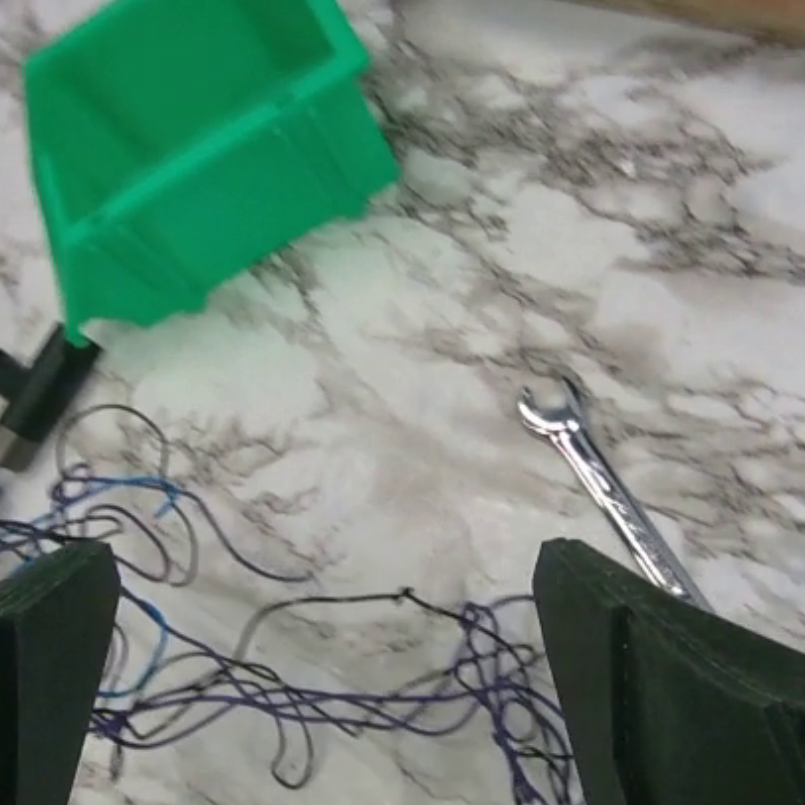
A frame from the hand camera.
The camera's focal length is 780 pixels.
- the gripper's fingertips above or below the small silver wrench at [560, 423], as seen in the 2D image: below
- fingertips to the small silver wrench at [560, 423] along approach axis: 118 millimeters
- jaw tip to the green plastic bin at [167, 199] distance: 216 millimeters
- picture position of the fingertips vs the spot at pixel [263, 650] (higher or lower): higher
